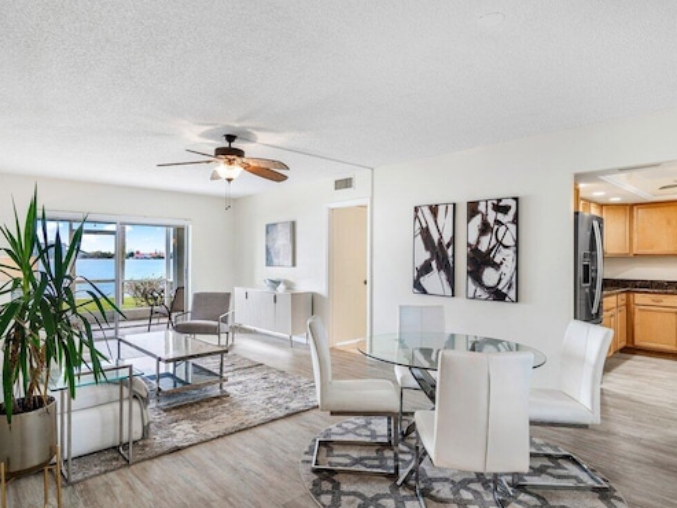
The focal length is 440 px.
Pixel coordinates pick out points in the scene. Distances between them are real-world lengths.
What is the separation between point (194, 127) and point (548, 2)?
2.82 meters

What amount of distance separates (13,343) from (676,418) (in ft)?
15.5

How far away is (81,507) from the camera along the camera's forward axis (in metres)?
2.22

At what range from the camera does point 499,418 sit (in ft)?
6.73

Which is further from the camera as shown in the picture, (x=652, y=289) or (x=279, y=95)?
(x=652, y=289)

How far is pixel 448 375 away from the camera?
2.04 metres

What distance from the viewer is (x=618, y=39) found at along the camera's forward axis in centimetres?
247

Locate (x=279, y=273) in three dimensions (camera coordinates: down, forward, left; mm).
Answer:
(335, 7242, 1005)

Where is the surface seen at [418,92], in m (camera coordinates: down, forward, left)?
(-1.14, 3.14, -0.55)

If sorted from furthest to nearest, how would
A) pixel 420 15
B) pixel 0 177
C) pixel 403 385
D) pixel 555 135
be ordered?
pixel 0 177 > pixel 555 135 > pixel 403 385 > pixel 420 15

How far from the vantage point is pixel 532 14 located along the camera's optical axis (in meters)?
2.19

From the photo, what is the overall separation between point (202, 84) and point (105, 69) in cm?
60

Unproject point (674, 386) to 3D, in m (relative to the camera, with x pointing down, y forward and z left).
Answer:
(1.35, 4.66, -3.39)

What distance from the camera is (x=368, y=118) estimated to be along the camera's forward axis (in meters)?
3.70

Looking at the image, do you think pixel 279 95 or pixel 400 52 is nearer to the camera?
pixel 400 52

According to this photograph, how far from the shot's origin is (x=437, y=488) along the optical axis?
2.54 m

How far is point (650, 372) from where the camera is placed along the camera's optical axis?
521cm

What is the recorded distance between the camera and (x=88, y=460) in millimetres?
2697

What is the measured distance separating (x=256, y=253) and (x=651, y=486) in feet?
20.4

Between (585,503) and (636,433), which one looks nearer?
(585,503)

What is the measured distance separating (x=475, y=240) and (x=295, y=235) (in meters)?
3.13

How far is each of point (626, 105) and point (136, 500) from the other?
167 inches

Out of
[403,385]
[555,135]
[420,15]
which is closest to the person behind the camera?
[420,15]
